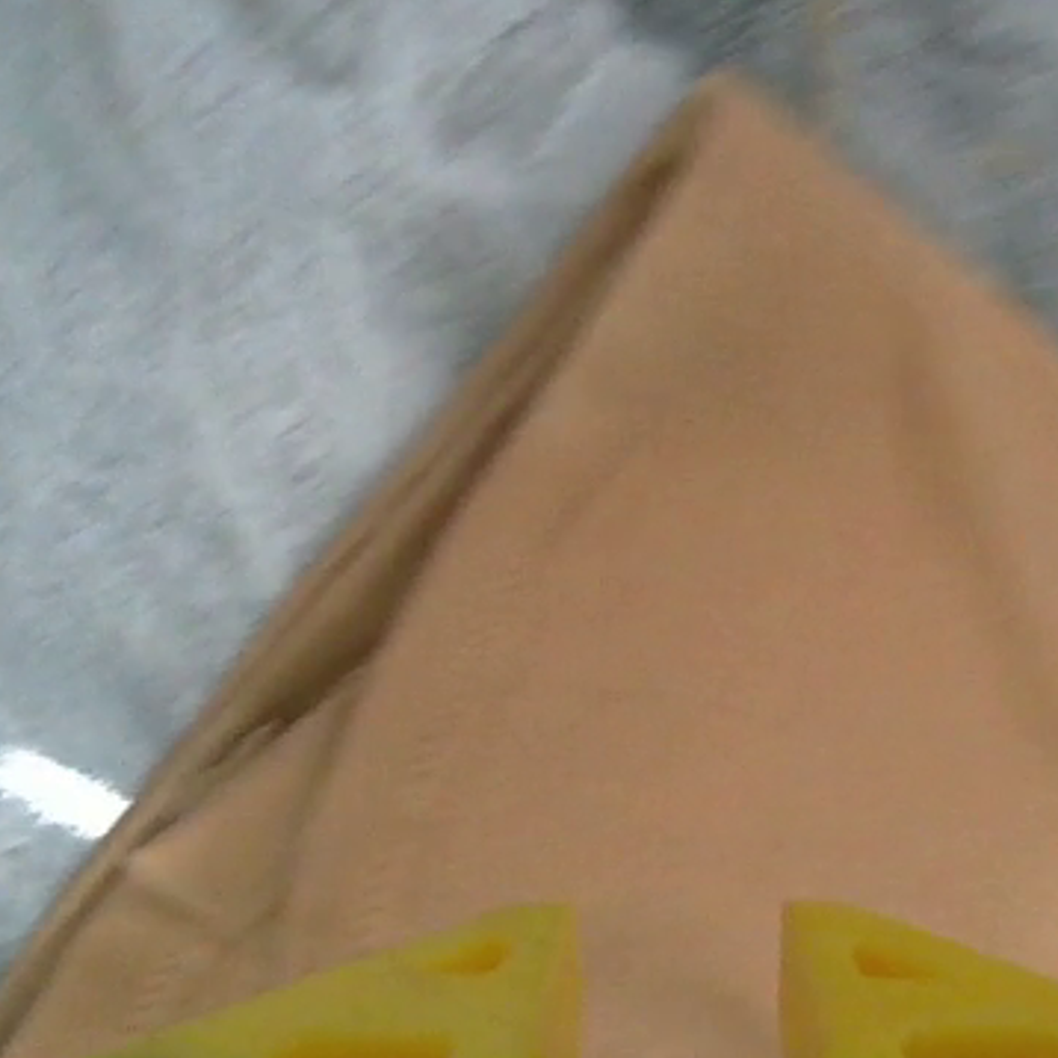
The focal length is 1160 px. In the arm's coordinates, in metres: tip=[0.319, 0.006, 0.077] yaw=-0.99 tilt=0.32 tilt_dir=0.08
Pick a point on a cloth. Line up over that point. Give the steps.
Cloth: pixel (775, 586)
Spot straight below the gripper: (602, 714)
Offset right in the picture ~ 0.023 m
Offset up in the picture ~ 0.016 m
Picture right, in the arm's axes = (cos(yaw), sin(yaw)) = (cos(-0.99), sin(-0.99)) = (0.549, -0.836)
Picture up, in the arm's axes = (-sin(yaw), cos(yaw)) = (0.836, 0.549)
Move = offset right * picture right + offset up * picture up = 0.023 * (0.549, -0.836) + 0.016 * (0.836, 0.549) = (0.026, -0.010) m
Target = tip + move = (0.319, 0.006) + (0.026, -0.010) = (0.345, -0.004) m
Distance to move = sqrt(0.026**2 + (-0.010)**2) = 0.028 m
Lined up to begin with (within 0.02 m)? 0.028 >= 0.02, so no
